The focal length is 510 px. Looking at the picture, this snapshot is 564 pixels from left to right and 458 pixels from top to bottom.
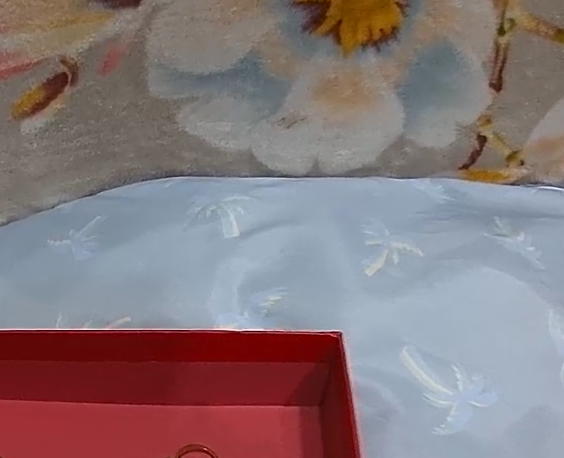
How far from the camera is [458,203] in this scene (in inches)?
13.24

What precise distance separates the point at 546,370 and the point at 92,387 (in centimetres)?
22.5

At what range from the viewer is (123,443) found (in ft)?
0.660

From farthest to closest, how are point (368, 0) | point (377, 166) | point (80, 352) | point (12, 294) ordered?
point (377, 166) → point (368, 0) → point (12, 294) → point (80, 352)

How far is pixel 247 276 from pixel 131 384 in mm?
81

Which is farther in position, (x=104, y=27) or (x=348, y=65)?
(x=348, y=65)

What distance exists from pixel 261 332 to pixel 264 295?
5.5cm

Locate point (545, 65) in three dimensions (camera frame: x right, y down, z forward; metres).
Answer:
(0.183, -0.124, 0.315)

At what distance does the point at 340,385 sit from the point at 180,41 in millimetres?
217

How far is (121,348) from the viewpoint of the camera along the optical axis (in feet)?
0.659

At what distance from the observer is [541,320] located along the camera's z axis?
9.84 inches

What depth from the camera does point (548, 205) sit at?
338 mm

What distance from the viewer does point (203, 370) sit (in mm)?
209

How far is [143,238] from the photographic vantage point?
0.924 ft

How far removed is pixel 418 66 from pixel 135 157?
0.655ft

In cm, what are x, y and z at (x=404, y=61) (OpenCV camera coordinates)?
(8.0, -11.0, 31.6)

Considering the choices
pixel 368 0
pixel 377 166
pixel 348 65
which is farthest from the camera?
pixel 377 166

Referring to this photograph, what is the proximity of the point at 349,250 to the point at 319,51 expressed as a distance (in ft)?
0.411

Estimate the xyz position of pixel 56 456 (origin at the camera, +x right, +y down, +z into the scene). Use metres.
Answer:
(-0.098, 0.097, 0.192)

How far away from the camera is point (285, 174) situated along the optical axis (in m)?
0.375

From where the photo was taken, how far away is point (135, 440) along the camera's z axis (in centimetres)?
20.3

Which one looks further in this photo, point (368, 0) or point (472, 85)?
point (472, 85)

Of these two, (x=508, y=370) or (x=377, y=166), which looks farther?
(x=377, y=166)
